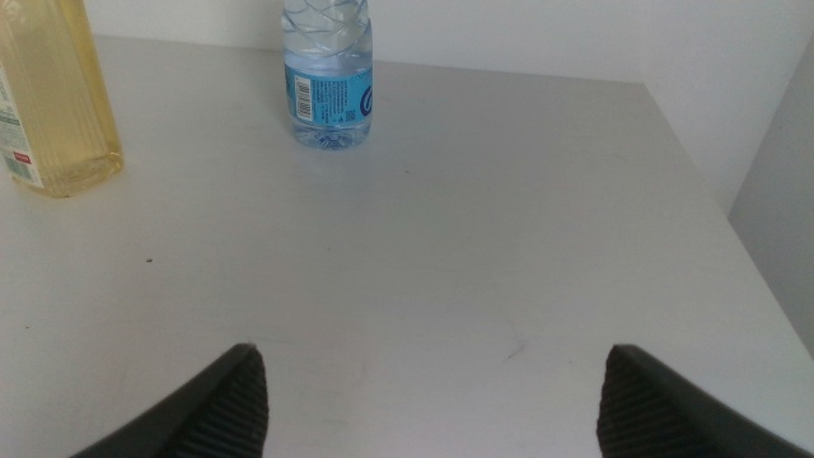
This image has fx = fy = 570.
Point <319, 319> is 0.000 m above the tabletop.
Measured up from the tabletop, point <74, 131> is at 0.039 m.
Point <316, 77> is 0.062 m above the tabletop.
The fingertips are 0.125 m off the tabletop.
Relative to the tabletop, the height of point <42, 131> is 0.046 m.
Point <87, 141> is 0.030 m above the tabletop.
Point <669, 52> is 0.038 m above the tabletop.
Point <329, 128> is 0.023 m above the tabletop.
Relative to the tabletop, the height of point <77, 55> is 0.086 m.
